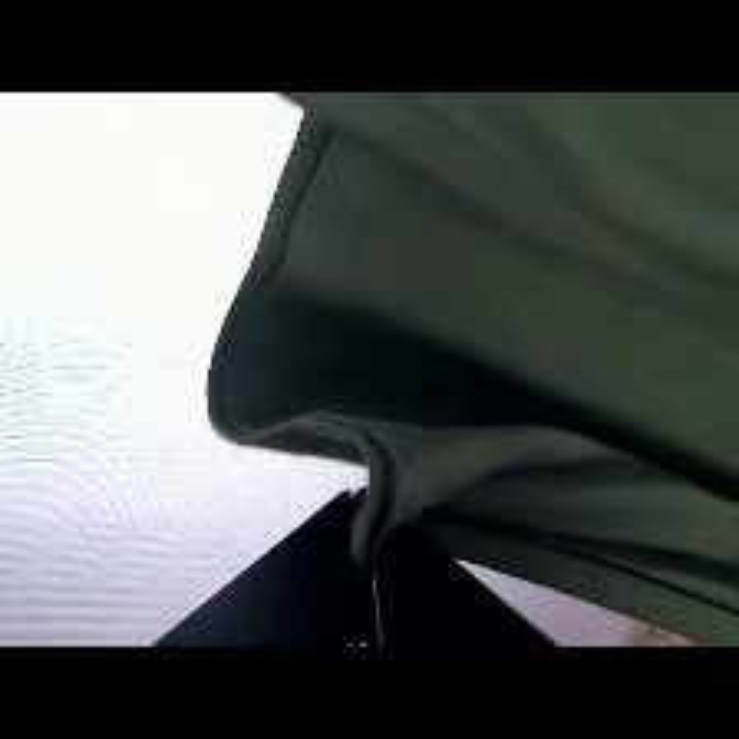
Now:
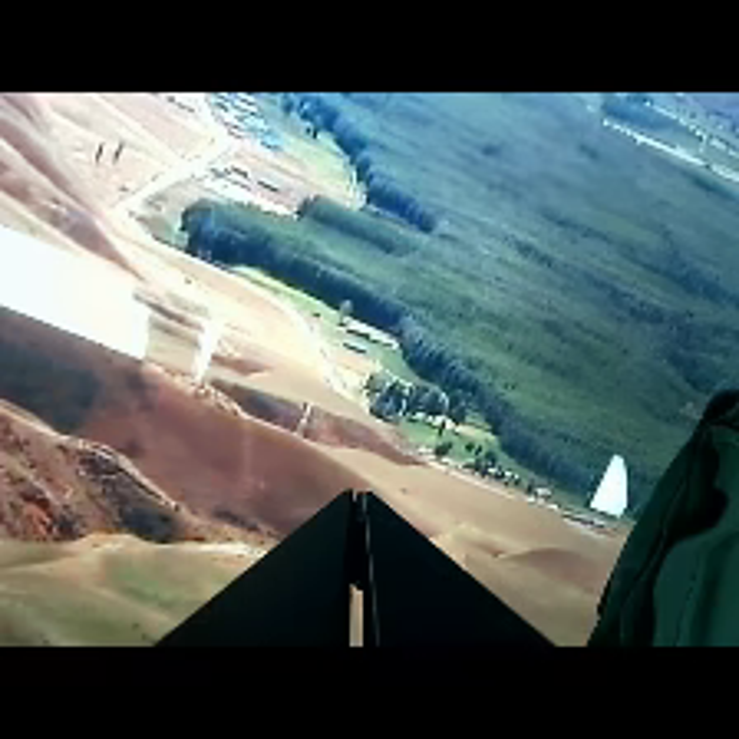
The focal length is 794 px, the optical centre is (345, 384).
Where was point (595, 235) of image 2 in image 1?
out of view
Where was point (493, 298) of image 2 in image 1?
out of view
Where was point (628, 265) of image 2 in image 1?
out of view
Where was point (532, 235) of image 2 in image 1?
out of view
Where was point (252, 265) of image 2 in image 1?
out of view
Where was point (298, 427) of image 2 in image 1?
out of view
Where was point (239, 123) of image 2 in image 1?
out of view
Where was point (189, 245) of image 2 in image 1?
out of view
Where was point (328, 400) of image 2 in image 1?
out of view
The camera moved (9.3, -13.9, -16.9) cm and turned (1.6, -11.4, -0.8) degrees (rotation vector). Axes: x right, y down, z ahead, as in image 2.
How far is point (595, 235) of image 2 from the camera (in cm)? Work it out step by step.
Match in image 1: out of view, so can't triangulate
Depth: about 38.9 cm
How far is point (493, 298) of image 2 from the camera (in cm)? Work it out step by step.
Match in image 1: out of view, so can't triangulate
Depth: about 38.9 cm
